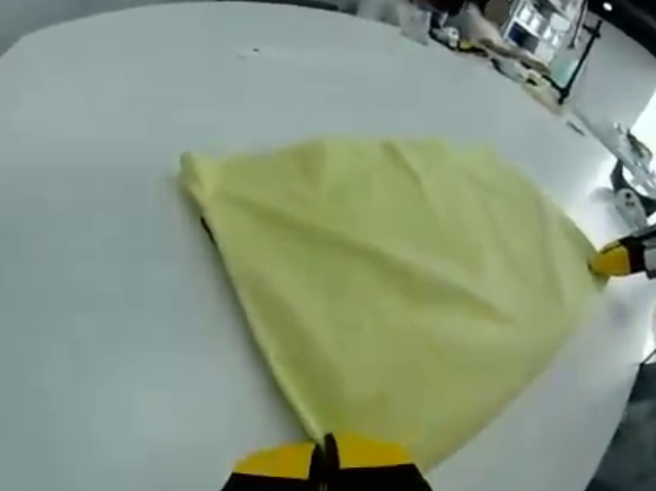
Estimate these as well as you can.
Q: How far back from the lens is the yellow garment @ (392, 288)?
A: The camera sees the yellow garment @ (392, 288) at a depth of 17.6 centimeters.
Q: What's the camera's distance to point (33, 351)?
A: From the viewpoint of this photo, point (33, 351) is 10.2 centimeters away.
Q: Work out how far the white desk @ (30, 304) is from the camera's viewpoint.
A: Measured from the camera, the white desk @ (30, 304) is 11.5 centimeters away.
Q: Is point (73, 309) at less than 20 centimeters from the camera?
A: Yes
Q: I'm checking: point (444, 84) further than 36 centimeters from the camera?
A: Yes
